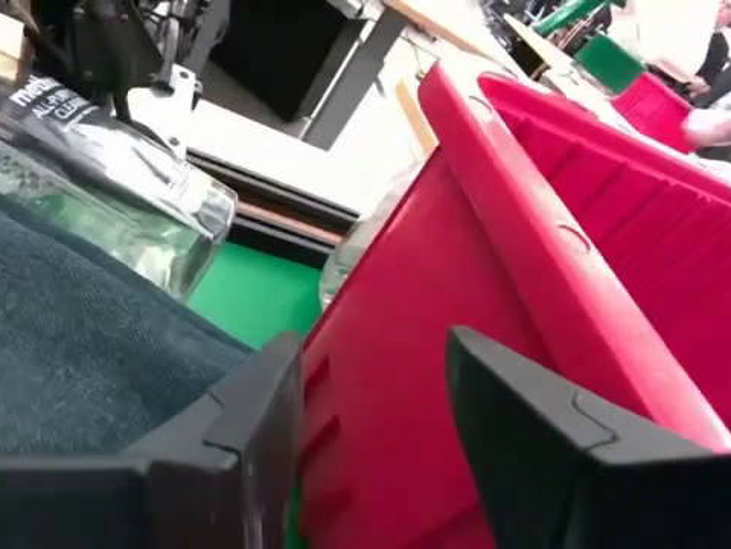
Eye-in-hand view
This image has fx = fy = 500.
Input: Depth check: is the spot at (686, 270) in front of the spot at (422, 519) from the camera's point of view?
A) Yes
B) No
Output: B
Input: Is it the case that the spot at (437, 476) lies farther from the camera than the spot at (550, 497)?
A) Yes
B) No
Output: A
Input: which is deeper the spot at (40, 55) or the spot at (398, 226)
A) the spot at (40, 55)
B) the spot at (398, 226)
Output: A
